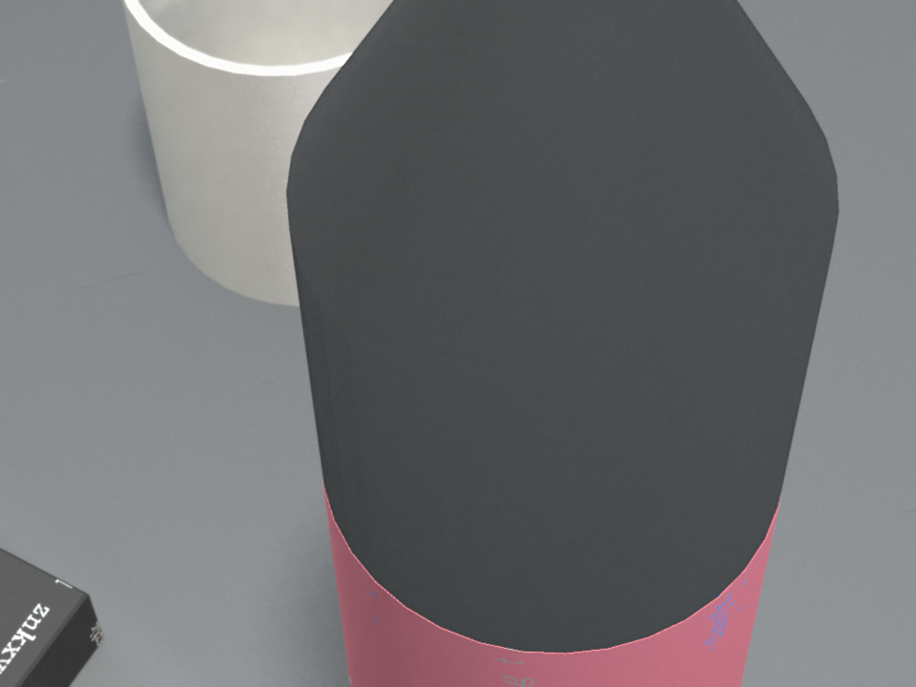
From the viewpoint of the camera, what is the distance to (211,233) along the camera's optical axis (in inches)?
23.26

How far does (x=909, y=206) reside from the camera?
62.3 cm

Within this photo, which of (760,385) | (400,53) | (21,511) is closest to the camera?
(400,53)

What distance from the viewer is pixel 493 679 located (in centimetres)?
38.0

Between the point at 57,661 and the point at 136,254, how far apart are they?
0.144 metres

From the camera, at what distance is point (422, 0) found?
0.963 feet

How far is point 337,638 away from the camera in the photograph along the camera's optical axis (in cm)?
54.3

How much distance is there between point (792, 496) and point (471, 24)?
308 mm

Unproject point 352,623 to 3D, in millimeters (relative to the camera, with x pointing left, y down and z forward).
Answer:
(21, 56, 411)

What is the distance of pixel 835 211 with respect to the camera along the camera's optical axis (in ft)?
1.063

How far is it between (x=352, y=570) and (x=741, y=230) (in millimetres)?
120

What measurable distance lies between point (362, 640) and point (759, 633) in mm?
166

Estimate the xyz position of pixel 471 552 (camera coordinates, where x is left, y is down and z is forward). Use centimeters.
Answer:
(-0.2, 3.5, 34.4)

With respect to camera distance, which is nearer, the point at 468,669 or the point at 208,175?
the point at 468,669

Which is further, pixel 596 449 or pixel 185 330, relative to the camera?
pixel 185 330

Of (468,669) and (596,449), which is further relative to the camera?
(468,669)

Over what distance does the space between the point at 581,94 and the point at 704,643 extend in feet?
0.462

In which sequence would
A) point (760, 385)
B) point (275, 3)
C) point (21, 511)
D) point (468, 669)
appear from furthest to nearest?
point (275, 3) → point (21, 511) → point (468, 669) → point (760, 385)

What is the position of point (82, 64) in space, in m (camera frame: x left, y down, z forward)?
(0.121, -0.090, 0.663)

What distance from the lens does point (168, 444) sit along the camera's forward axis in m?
0.579

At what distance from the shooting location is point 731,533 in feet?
1.167

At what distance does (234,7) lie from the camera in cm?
61.8

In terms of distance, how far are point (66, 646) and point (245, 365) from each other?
0.107m
